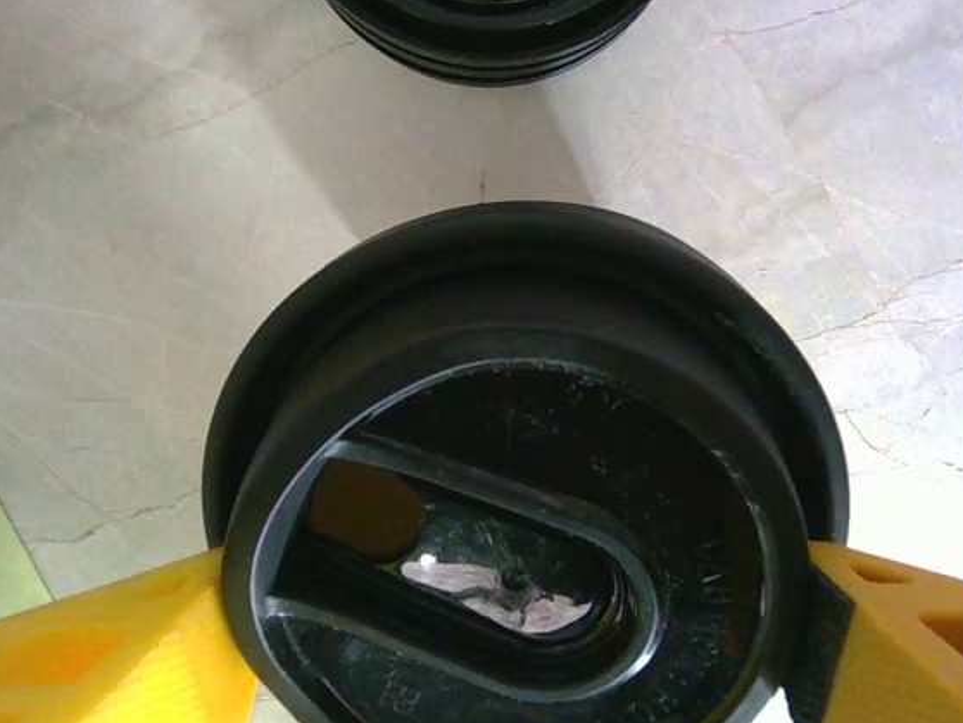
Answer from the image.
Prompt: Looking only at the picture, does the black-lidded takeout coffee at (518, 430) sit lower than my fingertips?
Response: No.

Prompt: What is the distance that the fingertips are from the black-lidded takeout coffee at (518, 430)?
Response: I'd put it at 2.7 cm.

